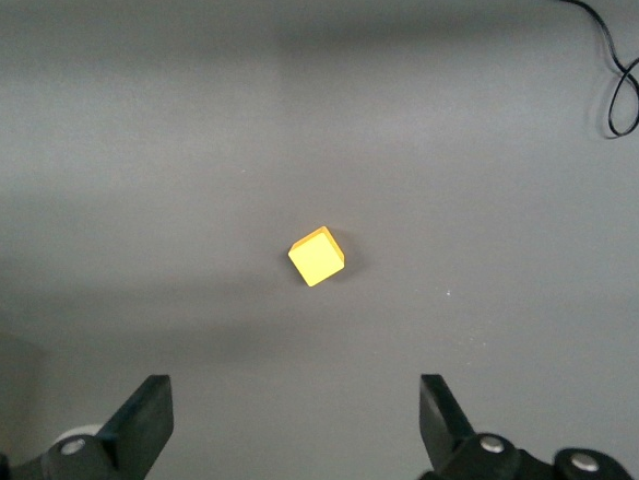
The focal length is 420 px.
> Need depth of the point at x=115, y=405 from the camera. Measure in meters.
~0.618 m.
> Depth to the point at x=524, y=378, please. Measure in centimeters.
~57.8 cm.
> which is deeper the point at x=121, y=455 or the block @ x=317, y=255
The block @ x=317, y=255.
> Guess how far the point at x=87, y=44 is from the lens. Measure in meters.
~0.521 m.
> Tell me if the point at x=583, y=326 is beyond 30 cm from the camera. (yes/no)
Yes.
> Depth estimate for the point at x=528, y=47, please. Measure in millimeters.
~498 mm.
